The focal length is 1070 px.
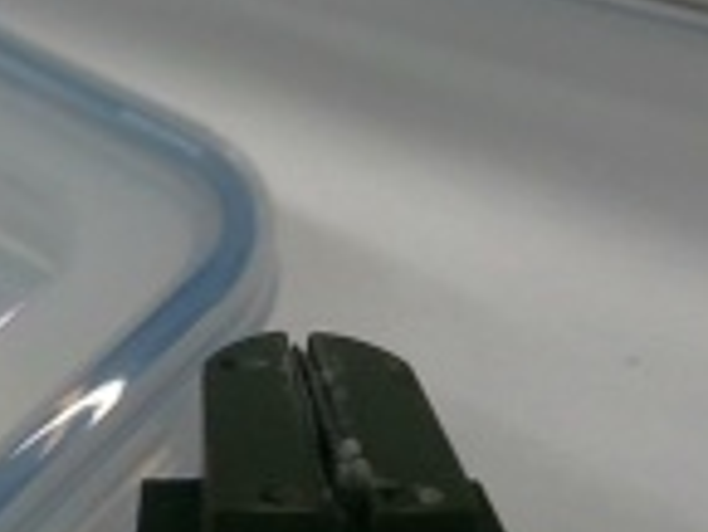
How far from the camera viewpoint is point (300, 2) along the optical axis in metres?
0.23

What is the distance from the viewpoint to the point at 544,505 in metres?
0.15

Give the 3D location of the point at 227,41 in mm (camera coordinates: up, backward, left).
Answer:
(45, -221, 27)

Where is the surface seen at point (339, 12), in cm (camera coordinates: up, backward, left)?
(5.1, -22.4, 0.4)

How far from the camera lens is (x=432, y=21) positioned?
0.720 ft

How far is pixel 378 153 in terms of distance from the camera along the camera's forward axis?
0.641 ft

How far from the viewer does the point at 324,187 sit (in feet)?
0.63

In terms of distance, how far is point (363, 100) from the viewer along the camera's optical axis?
0.20 metres

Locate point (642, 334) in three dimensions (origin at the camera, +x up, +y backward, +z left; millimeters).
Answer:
(-11, -164, -42)

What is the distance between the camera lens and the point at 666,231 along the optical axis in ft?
0.58

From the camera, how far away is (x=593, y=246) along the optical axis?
0.18m

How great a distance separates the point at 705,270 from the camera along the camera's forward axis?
0.17 meters
